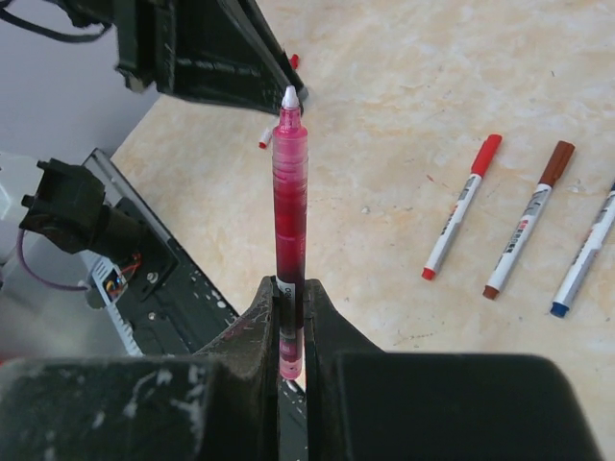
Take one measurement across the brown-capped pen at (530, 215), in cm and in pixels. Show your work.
True size ≈ 13.8 cm
Opposite edges: (489, 298), (567, 143)
Apparent size = √((567 - 489)² + (298 - 143)²) = 174 px
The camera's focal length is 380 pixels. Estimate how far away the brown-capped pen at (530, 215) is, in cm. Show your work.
Distance = focal length × true size / apparent size = 380 × 13.8 / 174 = 30.1 cm
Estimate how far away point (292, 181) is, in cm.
10.1
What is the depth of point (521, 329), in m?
0.267
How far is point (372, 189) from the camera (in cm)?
37.9
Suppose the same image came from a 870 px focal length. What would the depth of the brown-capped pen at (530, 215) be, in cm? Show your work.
Distance = focal length × true size / apparent size = 870 × 13.8 / 174 = 69.0 cm
